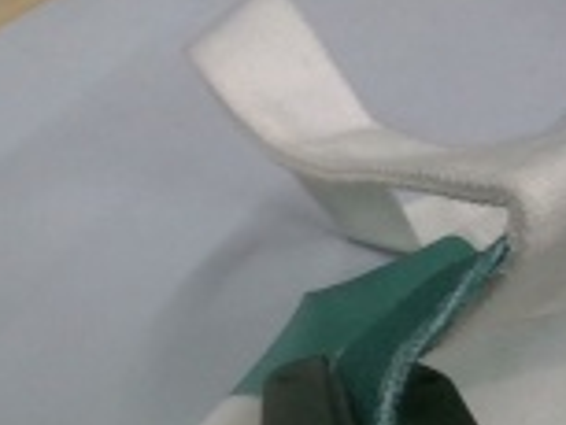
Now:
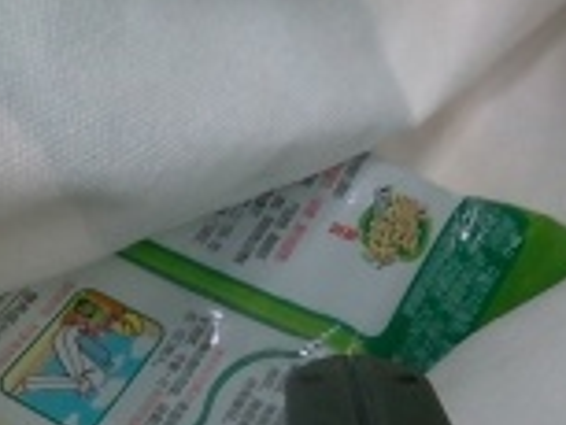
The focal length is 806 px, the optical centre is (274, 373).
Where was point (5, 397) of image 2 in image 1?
out of view
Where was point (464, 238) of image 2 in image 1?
out of view
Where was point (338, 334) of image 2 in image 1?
out of view
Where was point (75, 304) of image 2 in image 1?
out of view
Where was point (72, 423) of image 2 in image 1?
out of view
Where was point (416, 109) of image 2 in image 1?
out of view
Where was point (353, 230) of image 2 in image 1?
out of view
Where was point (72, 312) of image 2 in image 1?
out of view
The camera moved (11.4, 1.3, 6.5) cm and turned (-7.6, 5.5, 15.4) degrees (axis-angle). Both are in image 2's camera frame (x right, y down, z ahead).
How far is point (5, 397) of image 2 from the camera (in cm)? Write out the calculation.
Same point in image 1: out of view, so can't triangulate
Estimated depth ≈ 14.2 cm
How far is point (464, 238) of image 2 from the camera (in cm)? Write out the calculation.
Same point in image 1: out of view, so can't triangulate
Estimated depth ≈ 16.7 cm
